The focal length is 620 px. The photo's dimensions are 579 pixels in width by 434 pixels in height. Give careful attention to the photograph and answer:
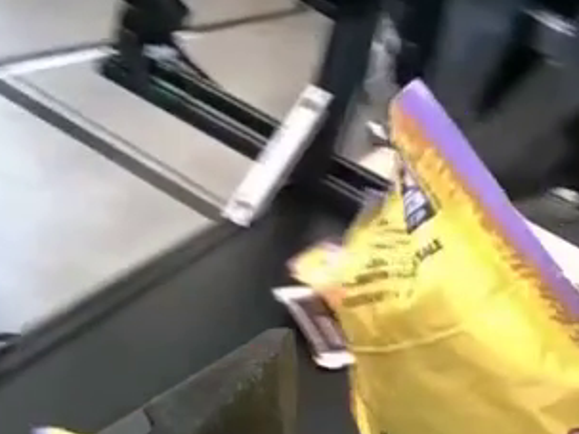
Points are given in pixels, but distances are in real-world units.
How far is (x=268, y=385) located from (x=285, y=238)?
1.590ft

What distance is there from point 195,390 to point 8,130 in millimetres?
2217

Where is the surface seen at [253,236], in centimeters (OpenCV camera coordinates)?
(-2.9, 1.8, 56.6)

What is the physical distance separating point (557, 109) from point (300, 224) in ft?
1.55

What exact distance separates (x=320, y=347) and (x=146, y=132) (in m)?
1.97

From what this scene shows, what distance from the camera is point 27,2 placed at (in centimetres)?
297.5

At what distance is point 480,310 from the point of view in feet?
0.30

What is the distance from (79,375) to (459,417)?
0.35 meters

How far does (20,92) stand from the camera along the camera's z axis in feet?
7.63

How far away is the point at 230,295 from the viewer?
1.622 ft

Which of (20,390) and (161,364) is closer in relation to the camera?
(20,390)

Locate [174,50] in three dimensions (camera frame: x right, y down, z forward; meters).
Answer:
(-0.120, -0.180, 0.723)

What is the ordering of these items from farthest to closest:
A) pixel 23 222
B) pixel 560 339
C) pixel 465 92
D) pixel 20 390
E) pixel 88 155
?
1. pixel 88 155
2. pixel 23 222
3. pixel 20 390
4. pixel 465 92
5. pixel 560 339

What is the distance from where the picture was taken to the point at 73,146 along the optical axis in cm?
213.4

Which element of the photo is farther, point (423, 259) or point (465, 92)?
point (465, 92)

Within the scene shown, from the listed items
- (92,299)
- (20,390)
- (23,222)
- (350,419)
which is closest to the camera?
(20,390)

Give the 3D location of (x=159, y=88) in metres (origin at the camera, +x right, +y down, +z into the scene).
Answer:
(-0.135, -0.137, 0.717)

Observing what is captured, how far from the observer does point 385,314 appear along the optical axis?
0.10 metres

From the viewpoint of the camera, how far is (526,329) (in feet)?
0.29

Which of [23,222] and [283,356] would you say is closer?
[283,356]

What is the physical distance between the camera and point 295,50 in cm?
332.2

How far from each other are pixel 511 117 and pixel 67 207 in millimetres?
1861

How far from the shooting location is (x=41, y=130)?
2161 millimetres
